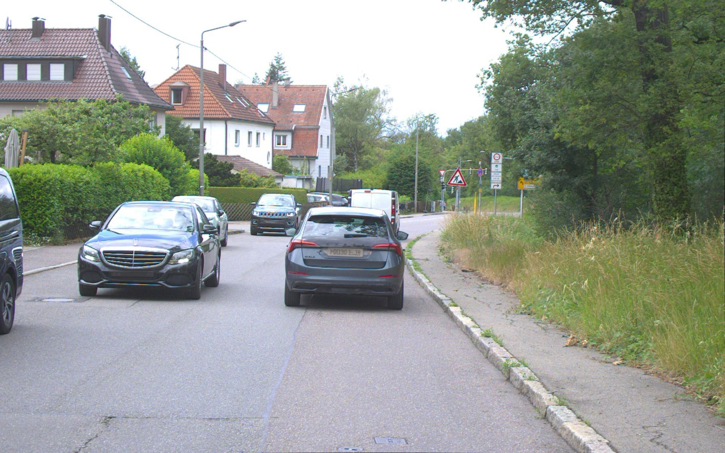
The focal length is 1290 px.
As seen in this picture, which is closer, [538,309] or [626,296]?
[626,296]

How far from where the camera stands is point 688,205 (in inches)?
1102

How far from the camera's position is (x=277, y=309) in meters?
18.0

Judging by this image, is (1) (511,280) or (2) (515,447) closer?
(2) (515,447)

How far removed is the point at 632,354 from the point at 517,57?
153ft

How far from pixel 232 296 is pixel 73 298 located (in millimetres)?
2563

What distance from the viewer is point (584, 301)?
53.0 ft

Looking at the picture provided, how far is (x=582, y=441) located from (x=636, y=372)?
3.60 metres

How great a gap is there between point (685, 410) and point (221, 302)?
1037 cm

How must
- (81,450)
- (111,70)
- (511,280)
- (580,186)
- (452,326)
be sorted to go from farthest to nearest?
(111,70)
(580,186)
(511,280)
(452,326)
(81,450)

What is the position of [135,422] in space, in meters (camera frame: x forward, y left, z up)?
(9.06, 1.57, -1.40)

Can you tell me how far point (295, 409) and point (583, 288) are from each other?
307 inches

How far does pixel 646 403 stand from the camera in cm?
982

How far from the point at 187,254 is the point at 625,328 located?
7.80m

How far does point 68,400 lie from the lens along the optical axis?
9693 millimetres

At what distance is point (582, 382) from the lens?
10.8 m

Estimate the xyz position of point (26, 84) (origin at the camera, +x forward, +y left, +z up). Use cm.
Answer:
(7378, 1905, 777)

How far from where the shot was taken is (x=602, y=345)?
13376 millimetres

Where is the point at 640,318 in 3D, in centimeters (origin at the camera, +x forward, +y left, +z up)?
(1281, -277, -95)

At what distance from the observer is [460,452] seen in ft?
26.6

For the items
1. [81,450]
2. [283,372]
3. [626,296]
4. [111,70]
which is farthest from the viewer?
[111,70]

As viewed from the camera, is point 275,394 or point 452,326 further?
point 452,326

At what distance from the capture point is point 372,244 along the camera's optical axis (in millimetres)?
17524
